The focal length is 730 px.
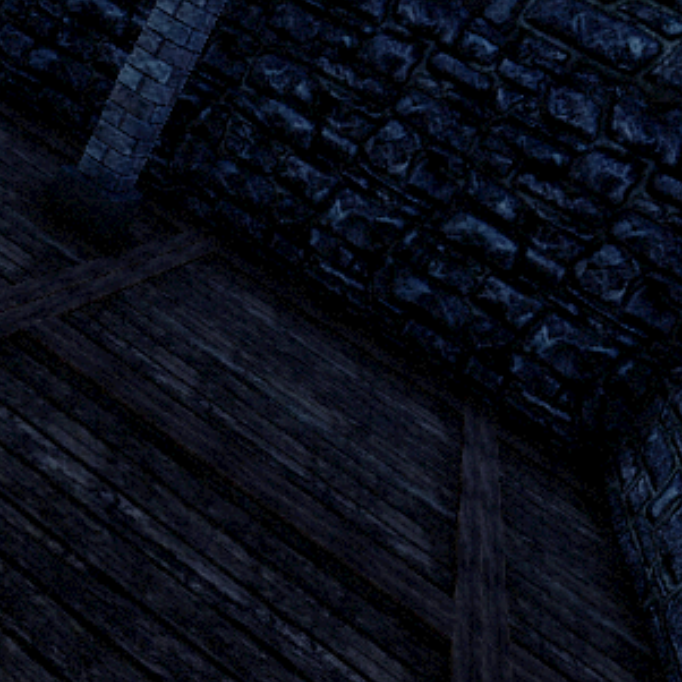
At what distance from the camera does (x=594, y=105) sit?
6675 mm

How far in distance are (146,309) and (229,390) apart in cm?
87

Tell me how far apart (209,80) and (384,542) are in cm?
483

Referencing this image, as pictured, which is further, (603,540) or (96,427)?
(603,540)

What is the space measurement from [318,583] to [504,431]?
11.8 feet

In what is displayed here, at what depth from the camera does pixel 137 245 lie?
227 inches

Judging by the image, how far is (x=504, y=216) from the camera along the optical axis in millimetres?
6808

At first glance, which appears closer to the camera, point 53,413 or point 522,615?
point 53,413

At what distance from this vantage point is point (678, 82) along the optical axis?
263 inches

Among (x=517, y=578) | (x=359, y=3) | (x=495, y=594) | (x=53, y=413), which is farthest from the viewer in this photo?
(x=359, y=3)

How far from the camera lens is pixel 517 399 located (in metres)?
7.14

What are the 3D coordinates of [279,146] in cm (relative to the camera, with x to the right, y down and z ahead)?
(-64, -195, 697)

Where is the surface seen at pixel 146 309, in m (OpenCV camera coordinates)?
(-1.37, -0.24, 4.90)

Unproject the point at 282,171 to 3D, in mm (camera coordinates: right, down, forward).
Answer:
(-618, -1713, 7023)

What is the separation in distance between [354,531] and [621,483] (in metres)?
3.51

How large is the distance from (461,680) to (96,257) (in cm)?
351

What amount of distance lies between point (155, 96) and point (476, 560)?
3736mm

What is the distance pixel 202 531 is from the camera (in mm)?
3378

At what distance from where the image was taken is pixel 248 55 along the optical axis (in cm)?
685

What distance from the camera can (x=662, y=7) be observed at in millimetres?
6536

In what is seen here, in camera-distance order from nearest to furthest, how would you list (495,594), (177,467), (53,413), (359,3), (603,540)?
(53,413) → (177,467) → (495,594) → (603,540) → (359,3)

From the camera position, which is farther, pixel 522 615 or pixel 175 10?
pixel 175 10

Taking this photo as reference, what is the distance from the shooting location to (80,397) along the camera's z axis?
3.64m
